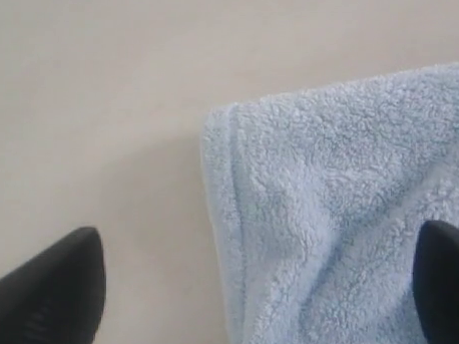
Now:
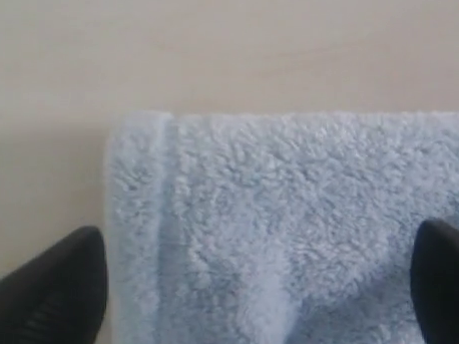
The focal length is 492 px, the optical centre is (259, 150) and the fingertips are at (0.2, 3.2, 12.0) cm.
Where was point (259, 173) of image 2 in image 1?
[288, 119]
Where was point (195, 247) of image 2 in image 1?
[254, 173]
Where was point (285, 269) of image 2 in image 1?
[323, 191]
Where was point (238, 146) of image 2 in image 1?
[275, 107]
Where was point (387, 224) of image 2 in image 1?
[397, 150]
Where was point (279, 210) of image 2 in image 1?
[309, 146]
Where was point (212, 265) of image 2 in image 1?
[267, 186]
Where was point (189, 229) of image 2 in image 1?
[249, 161]
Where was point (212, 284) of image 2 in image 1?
[269, 200]
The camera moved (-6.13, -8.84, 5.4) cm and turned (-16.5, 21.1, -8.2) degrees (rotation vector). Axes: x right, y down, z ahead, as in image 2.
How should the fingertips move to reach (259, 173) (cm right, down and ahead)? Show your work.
Same point in image 1: (288, 119)
Lens distortion: small
Without the rotation = (288, 119) rotated by (16.5, -21.1, 8.2) degrees = (113, -45)
Shift in y = -45 - 173 = -218 px
Pixels from centre = -45 - 150 = -195 px
Depth = (focal length * move down - pixels from centre * move ahead) / shift = (492 * (-8.84) - (-195) * 5.4) / (-218) = (-4349.28 - (-1053)) / (-218) = -3296.28 / (-218) = 15.1 cm
Right of the camera = (x - centre x) * depth / focal length = (259 - 259) * 15.1 / 492 = 0.0 cm
Down from the camera = (y - centre y) * depth / focal length = (173 - 150) * 15.1 / 492 = 0.7 cm
Offset = (right, down, depth) - fingertips = (0.0, 0.7, 15.1) - (0.2, 3.2, 12.0) = (-0.2, -2.5, 3.1) cm
Would the fingertips close on that exact spot? no
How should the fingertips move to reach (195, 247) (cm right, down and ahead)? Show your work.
Same point in image 1: (254, 173)
Lens distortion: small
Without the rotation = (254, 173) rotated by (16.5, -21.1, 8.2) degrees = (67, 9)
Shift in y = 9 - 247 = -238 px
Pixels from centre = 9 - 150 = -141 px
Depth = (focal length * move down - pixels from centre * move ahead) / shift = (492 * (-8.84) - (-141) * 5.4) / (-238) = (-4349.28 - (-761.4)) / (-238) = -3587.88 / (-238) = 15.1 cm
Right of the camera = (x - centre x) * depth / focal length = (195 - 259) * 15.1 / 492 = -2.0 cm
Down from the camera = (y - centre y) * depth / focal length = (247 - 150) * 15.1 / 492 = 3.0 cm
Offset = (right, down, depth) - fingertips = (-2.0, 3.0, 15.1) - (0.2, 3.2, 12.0) = (-2.2, -0.2, 3.1) cm
Would the fingertips close on that exact spot? no
